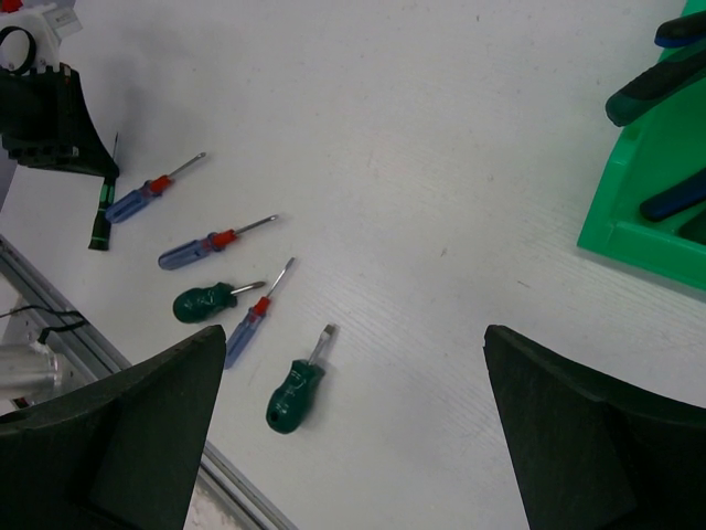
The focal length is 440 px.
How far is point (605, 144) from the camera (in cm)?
28.9
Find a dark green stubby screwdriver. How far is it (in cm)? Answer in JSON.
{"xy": [292, 400], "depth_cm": 34.9}
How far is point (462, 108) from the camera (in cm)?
33.4
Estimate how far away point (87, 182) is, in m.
0.54
